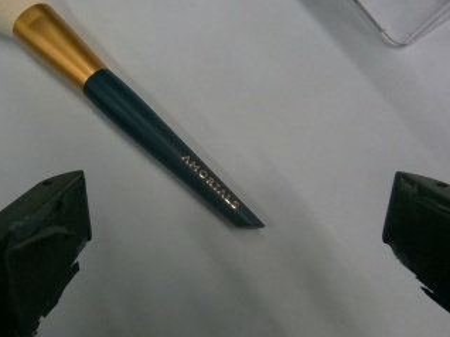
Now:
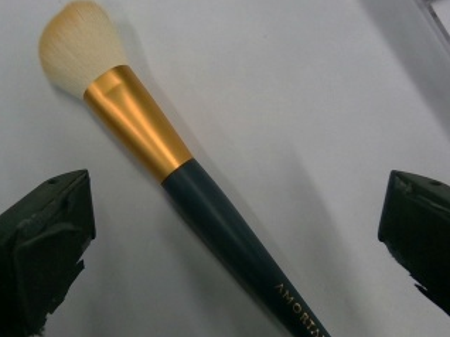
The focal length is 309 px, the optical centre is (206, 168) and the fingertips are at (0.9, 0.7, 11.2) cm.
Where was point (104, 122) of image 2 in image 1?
[35, 53]
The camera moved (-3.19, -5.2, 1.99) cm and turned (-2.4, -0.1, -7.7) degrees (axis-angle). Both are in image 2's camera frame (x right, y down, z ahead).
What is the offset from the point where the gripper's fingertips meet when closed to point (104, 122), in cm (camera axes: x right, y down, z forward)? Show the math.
Same point in image 1: (35, 53)
Lens distortion: small
Without the rotation = (35, 53) rotated by (2.4, 0.1, 7.7) degrees = (51, 16)
Shift in y = 16 - 122 = -106 px
Pixels from centre = 16 - 168 = -152 px
Depth = (focal length · move down - pixels from centre · move ahead) / shift = (309 · (-5.2) - (-152) · 1.99) / (-106) = (-1606.8 - (-302.48)) / (-106) = -1304.32 / (-106) = 12.3 cm
Right of the camera = (x - centre x) · depth / focal length = (104 - 206) · 12.3 / 309 = -4.1 cm
Down from the camera = (y - centre y) · depth / focal length = (122 - 168) · 12.3 / 309 = -1.8 cm
From the fingertips = (right, down, depth) - fingertips = (-4.1, -1.8, 12.3) - (0.9, 0.7, 11.2) = (-5.0, -2.5, 1.1) cm
Would closing now pinch that exact spot? no
